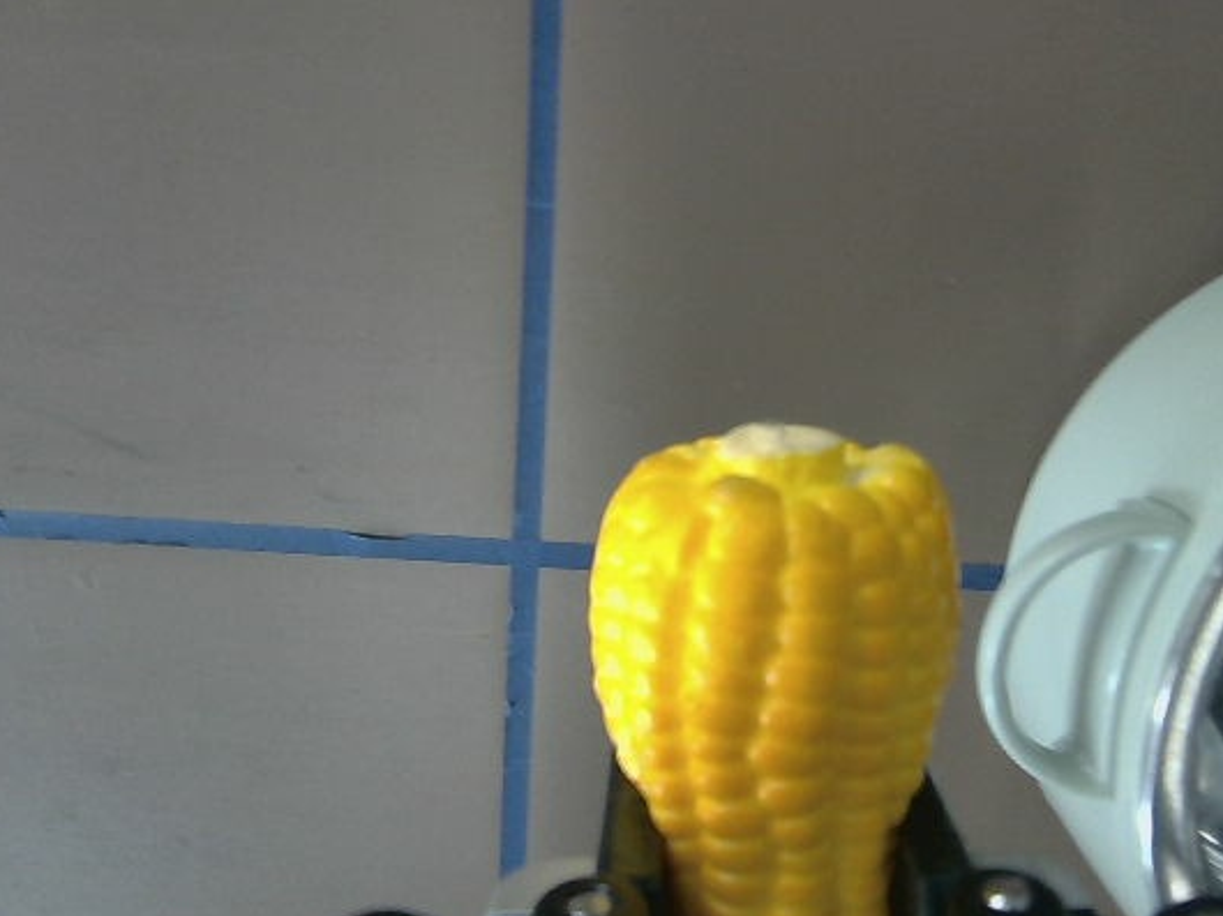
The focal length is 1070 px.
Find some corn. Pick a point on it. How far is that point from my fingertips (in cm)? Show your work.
Where the fingertips would meet: pixel (762, 809), depth: about 16.0 cm
Corn: pixel (778, 605), depth: about 11.9 cm
Forward = object depth - fingertip depth = 11.9 - 16.0 = -4.1 cm
Right of the fingertips: about -0.1 cm
Down from the fingertips: about -3.8 cm
Distance = sqrt(forward^2 + right^2 + down^2) = sqrt((-4.1)^2 + (-0.1)^2 + (-3.8)^2) = 5.6 cm
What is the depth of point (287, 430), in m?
0.36
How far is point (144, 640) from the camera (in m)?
0.38
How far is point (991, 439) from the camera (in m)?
0.36
